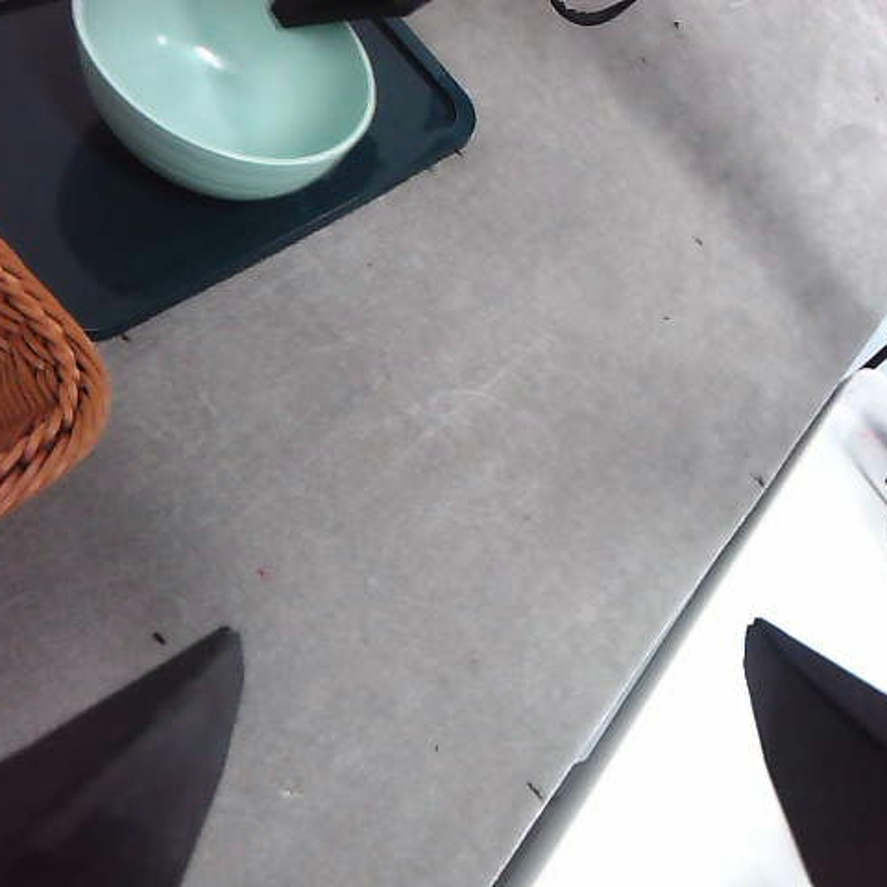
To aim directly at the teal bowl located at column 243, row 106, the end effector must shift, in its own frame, up.
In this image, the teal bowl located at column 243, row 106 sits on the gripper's left.
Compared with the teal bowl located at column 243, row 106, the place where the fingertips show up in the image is lower.
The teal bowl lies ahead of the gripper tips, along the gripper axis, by 0.34 m.
